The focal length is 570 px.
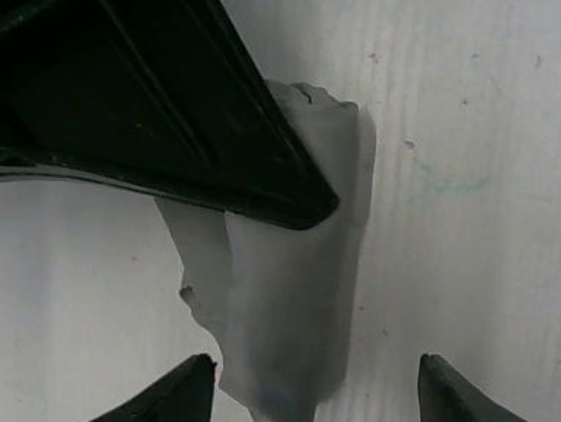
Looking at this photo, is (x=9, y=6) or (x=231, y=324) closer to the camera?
(x=9, y=6)

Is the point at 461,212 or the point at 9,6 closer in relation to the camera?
the point at 9,6

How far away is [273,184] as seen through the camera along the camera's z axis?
0.519 feet

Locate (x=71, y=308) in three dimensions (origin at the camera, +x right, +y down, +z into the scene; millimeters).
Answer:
(-78, 37, 221)

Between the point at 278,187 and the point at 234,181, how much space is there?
12 mm

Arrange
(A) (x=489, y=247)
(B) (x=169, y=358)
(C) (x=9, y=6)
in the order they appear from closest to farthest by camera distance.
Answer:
(C) (x=9, y=6), (A) (x=489, y=247), (B) (x=169, y=358)

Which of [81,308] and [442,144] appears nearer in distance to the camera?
[442,144]

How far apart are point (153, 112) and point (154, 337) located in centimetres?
9.4

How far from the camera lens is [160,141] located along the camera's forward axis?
150 mm

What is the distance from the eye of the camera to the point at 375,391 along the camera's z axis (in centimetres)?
18.2

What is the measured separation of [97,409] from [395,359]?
116 mm

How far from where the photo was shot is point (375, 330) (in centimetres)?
18.2

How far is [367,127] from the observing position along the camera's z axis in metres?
0.182

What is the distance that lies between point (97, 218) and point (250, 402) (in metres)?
0.091

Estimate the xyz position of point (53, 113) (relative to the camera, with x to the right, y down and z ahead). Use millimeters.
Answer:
(-52, -22, 142)

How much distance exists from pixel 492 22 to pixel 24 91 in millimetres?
127

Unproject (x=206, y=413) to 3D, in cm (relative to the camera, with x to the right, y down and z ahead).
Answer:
(-1.8, 4.9, 13.7)

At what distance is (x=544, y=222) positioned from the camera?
0.537 feet

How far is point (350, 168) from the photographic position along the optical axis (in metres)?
0.178

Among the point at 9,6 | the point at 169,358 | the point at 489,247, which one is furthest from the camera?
the point at 169,358

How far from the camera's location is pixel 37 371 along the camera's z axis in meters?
0.228

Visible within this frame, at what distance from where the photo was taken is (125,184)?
0.151 meters
